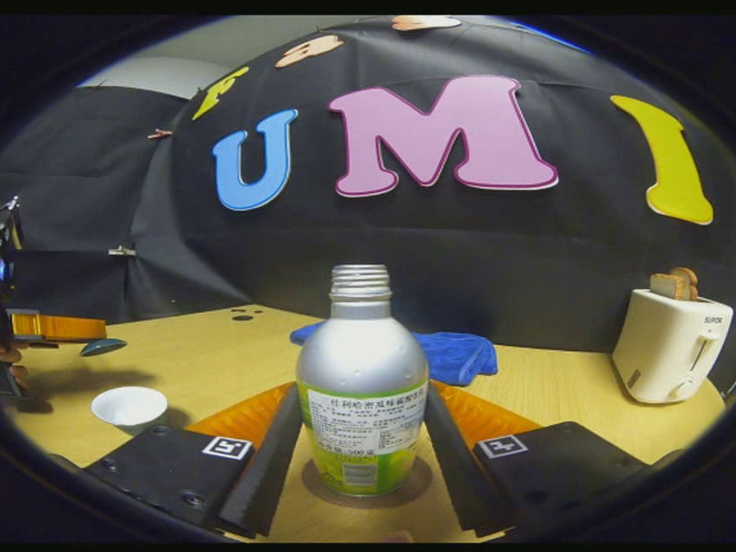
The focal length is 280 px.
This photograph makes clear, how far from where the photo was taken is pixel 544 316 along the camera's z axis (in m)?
0.38

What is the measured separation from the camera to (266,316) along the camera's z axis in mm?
632

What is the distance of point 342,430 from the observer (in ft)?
0.34

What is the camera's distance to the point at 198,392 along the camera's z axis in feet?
0.89

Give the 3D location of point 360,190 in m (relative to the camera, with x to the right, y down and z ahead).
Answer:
(-0.013, -0.177, 0.477)

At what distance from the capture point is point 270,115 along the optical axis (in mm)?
530

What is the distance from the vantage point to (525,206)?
358 millimetres

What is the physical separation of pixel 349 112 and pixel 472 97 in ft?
0.77

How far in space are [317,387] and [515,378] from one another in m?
0.31

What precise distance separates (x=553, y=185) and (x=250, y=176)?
2.072 ft

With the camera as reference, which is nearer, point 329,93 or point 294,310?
point 329,93

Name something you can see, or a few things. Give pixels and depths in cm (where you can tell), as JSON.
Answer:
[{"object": "silver water bottle", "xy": [361, 374]}, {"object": "round coaster", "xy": [326, 492]}, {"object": "white teacup", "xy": [130, 407]}, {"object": "blue towel", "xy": [451, 352], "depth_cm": 36.1}, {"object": "white toaster", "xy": [667, 348]}]

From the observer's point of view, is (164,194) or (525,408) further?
(164,194)

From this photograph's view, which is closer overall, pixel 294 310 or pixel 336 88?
pixel 336 88

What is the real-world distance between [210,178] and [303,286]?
1.531 ft

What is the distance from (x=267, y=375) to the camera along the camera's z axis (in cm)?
34.2

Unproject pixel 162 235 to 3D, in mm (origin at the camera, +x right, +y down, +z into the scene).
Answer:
(-691, -166, 732)

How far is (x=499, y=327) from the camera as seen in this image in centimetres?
42.2
